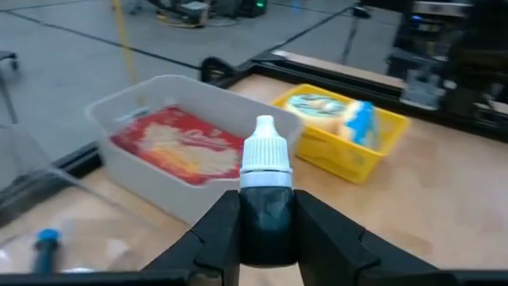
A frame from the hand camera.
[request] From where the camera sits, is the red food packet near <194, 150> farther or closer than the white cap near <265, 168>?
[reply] farther
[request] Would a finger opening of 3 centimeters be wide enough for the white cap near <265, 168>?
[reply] yes
